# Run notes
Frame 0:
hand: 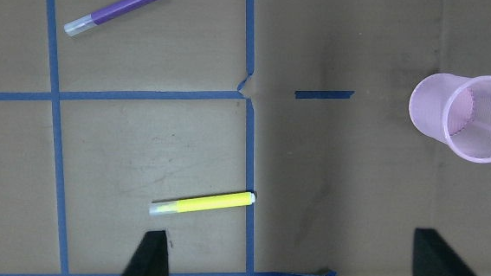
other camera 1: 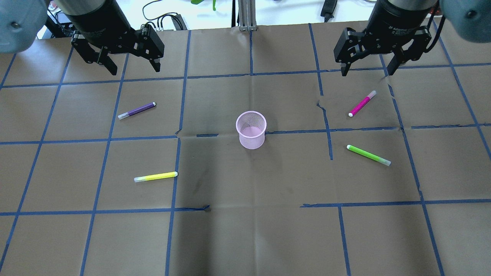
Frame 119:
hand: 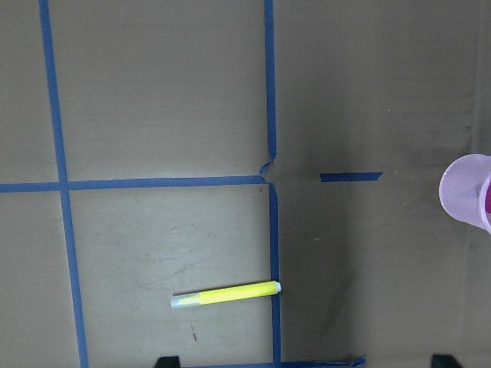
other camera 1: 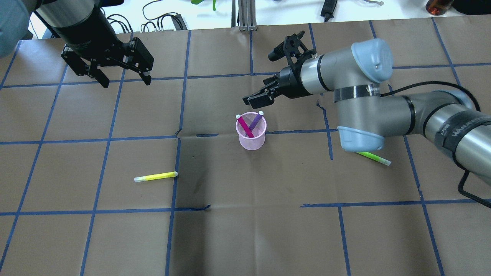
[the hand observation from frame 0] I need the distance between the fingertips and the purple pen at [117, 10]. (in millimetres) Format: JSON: {"result_mm": 394}
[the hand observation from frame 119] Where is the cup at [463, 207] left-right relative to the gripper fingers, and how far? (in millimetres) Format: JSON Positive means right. {"right_mm": 189}
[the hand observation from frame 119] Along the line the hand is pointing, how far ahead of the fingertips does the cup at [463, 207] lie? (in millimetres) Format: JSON {"result_mm": 281}
